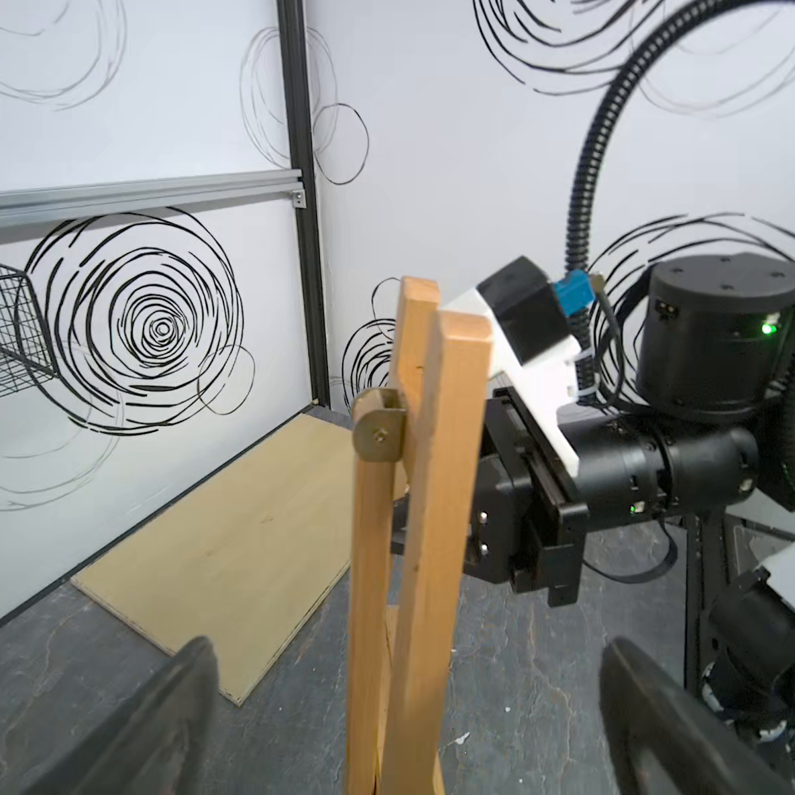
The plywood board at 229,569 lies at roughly 0.590 metres from the camera.
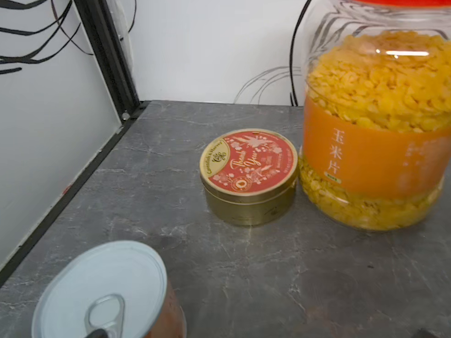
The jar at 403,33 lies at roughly 0.189 metres from the camera.
